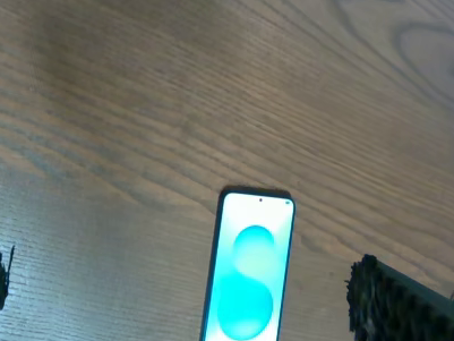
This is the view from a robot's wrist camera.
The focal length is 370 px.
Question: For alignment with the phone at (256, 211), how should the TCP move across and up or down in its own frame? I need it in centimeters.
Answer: Right: 7.0 cm / down: 11.9 cm

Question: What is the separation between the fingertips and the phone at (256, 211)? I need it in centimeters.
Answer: About 24.0 cm

